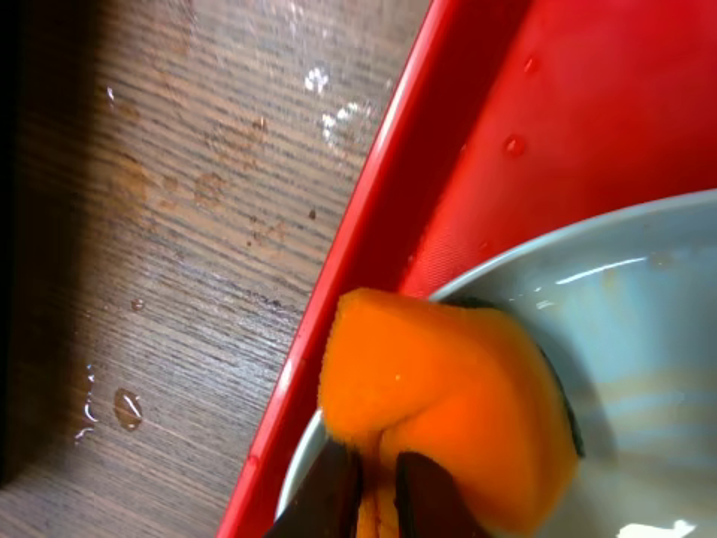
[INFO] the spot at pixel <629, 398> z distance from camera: 4 inches
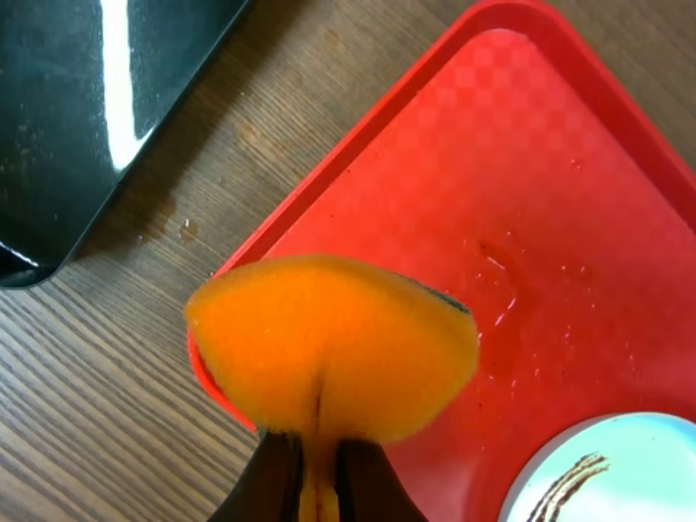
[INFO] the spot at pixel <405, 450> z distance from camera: 12 inches
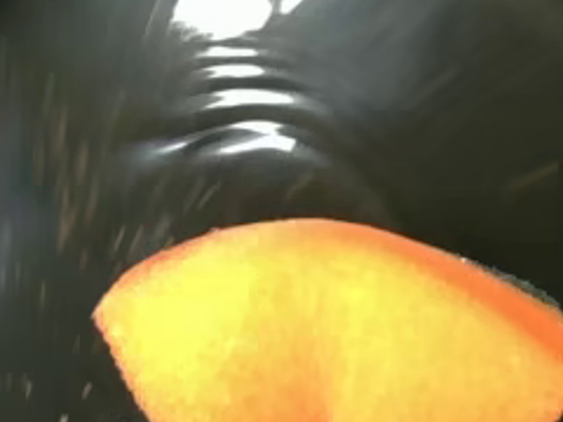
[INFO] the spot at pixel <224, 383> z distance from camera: 3 inches
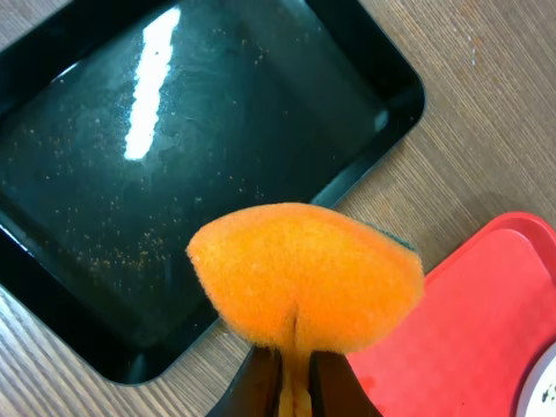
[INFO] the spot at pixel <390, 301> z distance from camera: 3 inches
